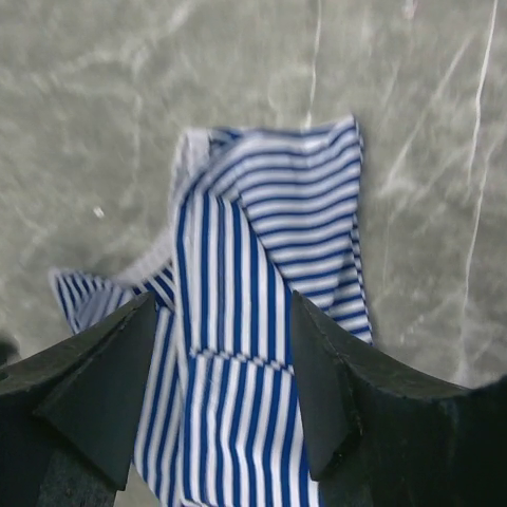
How far apart are the fingertips and the striped cloth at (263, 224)?
110 mm.
